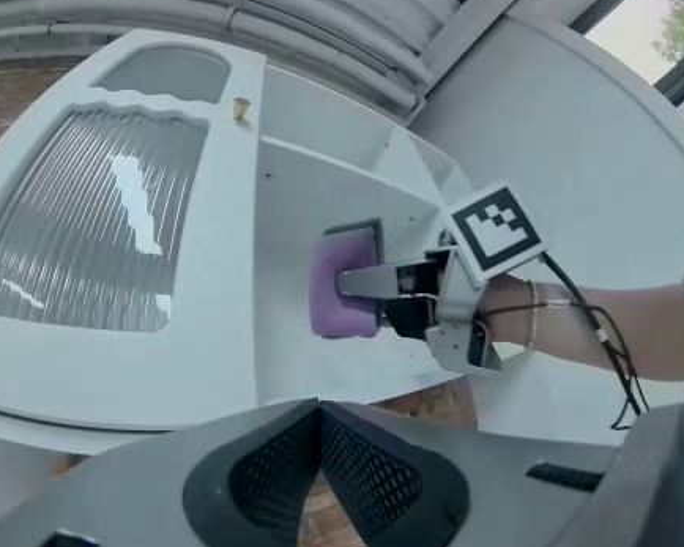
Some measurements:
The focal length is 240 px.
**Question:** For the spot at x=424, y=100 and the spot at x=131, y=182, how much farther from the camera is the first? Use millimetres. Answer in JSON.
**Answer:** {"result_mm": 969}

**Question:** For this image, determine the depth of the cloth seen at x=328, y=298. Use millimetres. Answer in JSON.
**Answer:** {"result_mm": 240}

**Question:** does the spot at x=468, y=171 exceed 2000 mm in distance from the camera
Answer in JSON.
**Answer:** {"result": false}

